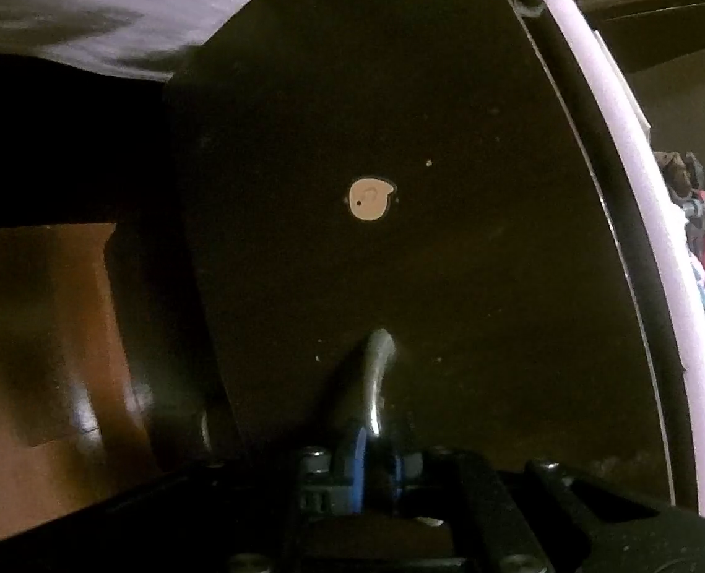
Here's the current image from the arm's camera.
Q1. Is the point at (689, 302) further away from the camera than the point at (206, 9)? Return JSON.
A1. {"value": false}

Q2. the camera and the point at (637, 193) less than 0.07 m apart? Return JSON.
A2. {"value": false}

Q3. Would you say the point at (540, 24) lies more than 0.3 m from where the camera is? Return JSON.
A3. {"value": false}

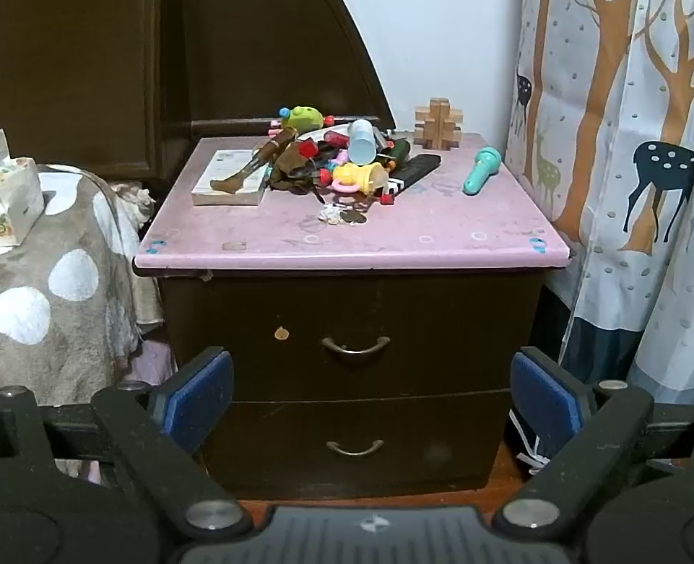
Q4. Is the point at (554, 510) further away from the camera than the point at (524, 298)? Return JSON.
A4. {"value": false}

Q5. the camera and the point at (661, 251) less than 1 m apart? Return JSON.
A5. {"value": true}

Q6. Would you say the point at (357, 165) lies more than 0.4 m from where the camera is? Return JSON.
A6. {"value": true}

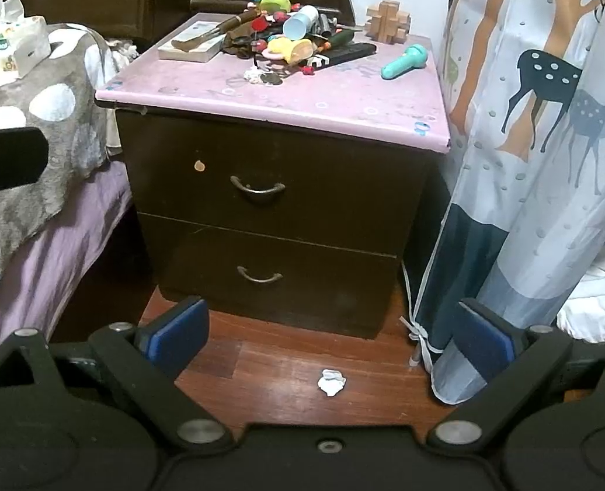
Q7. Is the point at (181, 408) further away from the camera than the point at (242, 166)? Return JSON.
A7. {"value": false}

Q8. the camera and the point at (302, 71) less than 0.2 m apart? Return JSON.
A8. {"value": false}

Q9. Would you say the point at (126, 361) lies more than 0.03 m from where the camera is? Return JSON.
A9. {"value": true}

